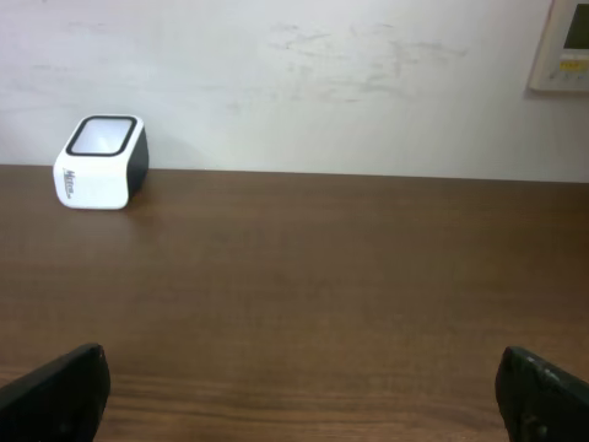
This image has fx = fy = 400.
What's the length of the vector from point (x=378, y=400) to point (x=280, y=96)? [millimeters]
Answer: 437 millimeters.
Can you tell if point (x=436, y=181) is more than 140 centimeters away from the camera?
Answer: No.
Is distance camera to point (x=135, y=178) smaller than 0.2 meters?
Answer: No.
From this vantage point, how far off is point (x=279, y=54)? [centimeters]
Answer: 55.2 centimeters.
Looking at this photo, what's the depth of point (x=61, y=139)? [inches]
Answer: 24.2 inches.
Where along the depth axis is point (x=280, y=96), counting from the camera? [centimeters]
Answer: 57.9 centimeters.
